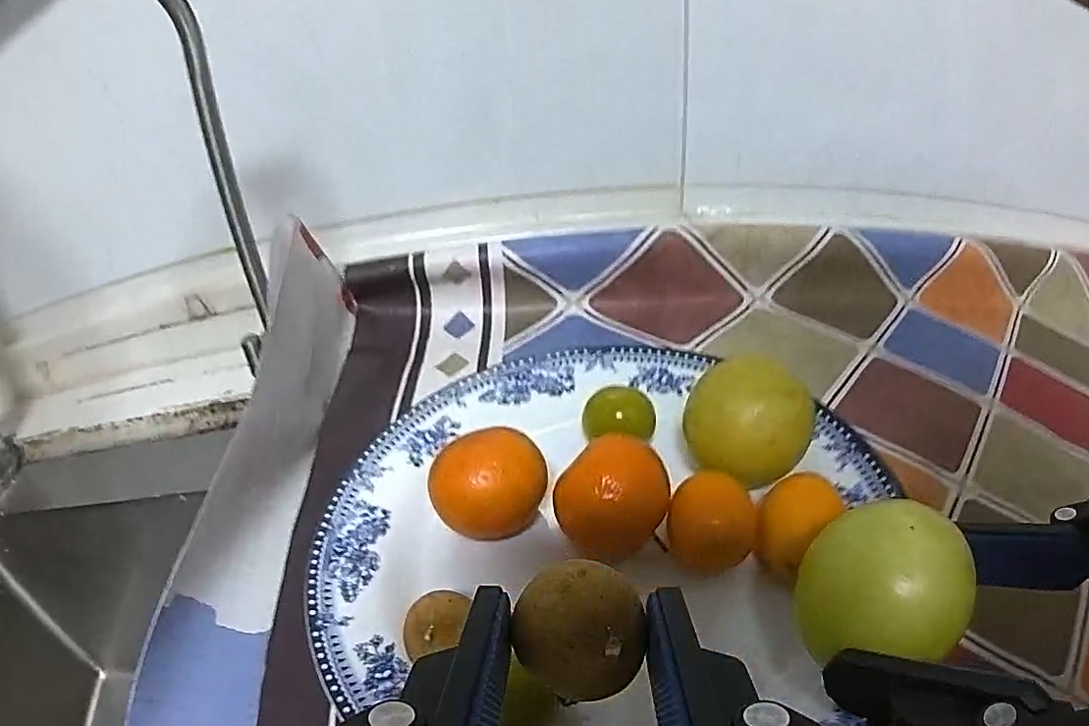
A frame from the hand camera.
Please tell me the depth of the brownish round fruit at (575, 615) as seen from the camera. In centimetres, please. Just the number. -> 10.8
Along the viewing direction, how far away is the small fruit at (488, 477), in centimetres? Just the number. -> 20.0
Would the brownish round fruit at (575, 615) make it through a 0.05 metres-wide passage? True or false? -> True.
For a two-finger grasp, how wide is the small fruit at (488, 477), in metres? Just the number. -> 0.042
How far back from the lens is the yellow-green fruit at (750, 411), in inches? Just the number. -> 8.2
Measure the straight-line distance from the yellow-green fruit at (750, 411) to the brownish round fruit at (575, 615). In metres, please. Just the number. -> 0.125
